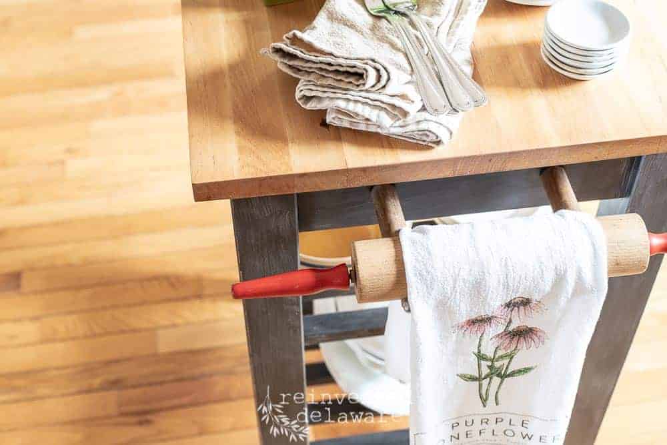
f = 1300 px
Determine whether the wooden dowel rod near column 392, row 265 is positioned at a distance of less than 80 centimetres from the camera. nope
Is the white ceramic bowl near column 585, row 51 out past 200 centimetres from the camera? nope
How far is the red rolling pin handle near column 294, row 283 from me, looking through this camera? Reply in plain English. It's roughly 109.3 centimetres from the lens.
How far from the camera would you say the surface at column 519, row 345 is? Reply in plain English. 116.8 centimetres or so.
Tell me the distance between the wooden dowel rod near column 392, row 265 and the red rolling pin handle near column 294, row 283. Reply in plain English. Around 8.4 centimetres.
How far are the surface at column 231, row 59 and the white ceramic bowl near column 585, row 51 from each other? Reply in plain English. My estimate is 31.7 centimetres.
